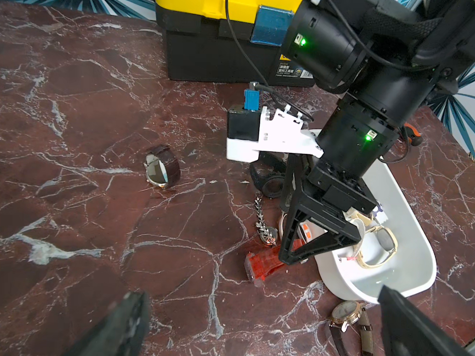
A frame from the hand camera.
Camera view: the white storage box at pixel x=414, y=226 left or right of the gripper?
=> Right
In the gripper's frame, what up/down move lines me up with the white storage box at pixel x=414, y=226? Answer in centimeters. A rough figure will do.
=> Down 15 centimeters
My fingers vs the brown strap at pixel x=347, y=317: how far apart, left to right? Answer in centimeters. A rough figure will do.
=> Right 10 centimeters
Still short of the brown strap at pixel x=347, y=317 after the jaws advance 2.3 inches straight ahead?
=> Yes
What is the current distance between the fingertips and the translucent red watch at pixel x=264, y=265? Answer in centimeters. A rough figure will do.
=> 19 centimeters
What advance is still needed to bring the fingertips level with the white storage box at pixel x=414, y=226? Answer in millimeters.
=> 220 millimeters
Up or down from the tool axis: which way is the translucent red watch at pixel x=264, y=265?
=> Down
